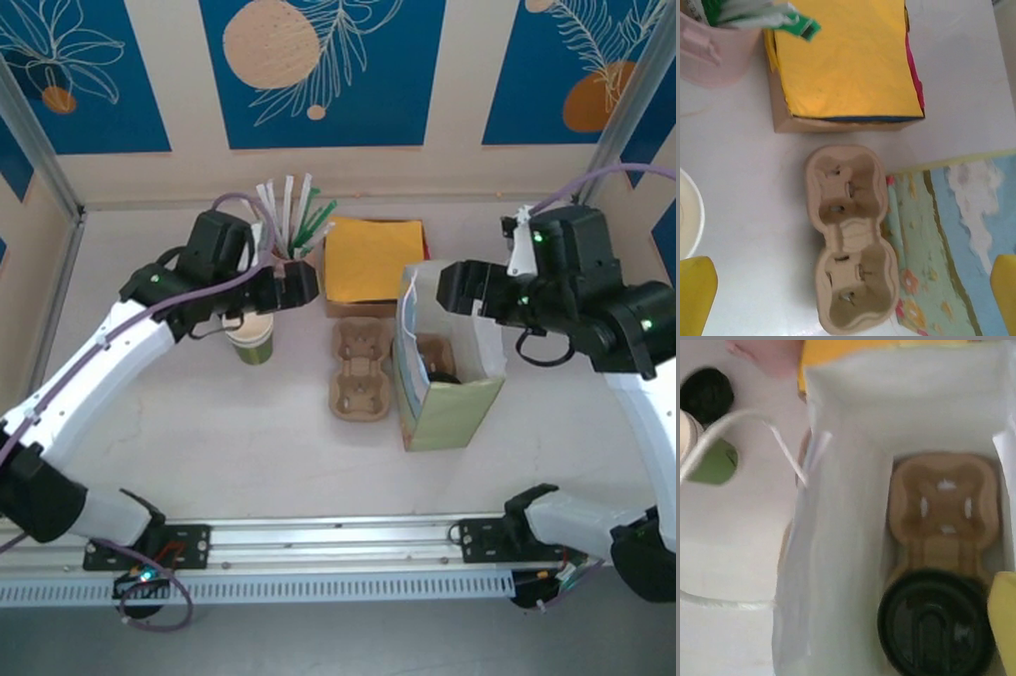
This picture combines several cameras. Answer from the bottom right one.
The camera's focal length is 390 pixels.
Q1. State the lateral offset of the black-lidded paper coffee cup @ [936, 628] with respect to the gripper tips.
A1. Best guess: 9 centimetres right.

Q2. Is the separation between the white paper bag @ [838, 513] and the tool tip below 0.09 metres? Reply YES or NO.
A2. NO

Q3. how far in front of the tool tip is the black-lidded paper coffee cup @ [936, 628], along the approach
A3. The black-lidded paper coffee cup @ [936, 628]: 13 centimetres.

